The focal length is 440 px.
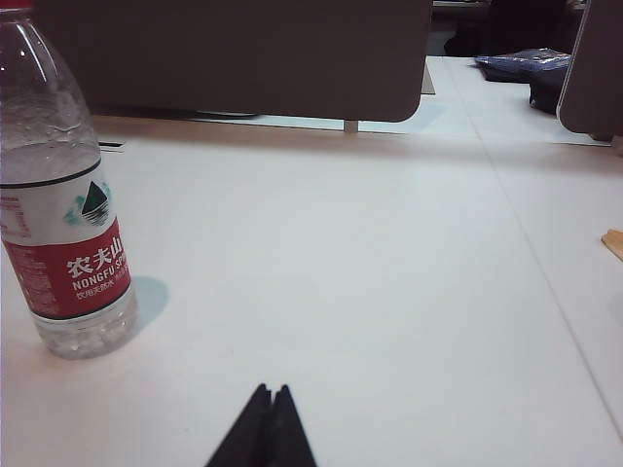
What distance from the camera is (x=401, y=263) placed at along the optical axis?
40.0 cm

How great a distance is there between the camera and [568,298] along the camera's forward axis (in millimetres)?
361

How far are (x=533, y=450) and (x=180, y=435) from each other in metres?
0.196

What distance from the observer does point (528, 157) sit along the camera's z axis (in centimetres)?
63.4

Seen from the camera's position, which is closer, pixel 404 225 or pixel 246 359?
pixel 246 359

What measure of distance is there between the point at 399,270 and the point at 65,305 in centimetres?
25.5

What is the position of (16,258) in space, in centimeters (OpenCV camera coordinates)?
(-17.4, 1.5, 25.7)

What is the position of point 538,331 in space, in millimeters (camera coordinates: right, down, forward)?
(163, 73, 327)

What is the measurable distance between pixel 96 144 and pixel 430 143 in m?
0.520

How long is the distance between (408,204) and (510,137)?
31.2cm

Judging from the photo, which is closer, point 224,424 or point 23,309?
point 224,424

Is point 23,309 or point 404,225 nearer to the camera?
point 23,309

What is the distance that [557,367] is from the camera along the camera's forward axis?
298 mm

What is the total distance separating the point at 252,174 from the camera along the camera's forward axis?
56.4 cm

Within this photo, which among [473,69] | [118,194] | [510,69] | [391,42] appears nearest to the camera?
[118,194]

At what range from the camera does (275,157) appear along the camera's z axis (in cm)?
61.5

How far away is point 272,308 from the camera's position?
1.124 feet

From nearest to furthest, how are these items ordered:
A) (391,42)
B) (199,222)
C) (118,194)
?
(199,222) < (118,194) < (391,42)

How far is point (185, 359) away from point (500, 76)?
1025 millimetres

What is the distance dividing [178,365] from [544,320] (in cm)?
26.8

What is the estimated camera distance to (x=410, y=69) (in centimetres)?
64.2

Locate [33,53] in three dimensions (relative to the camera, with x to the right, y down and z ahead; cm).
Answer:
(-14.2, -8.9, 22.2)

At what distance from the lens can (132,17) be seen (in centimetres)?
65.7
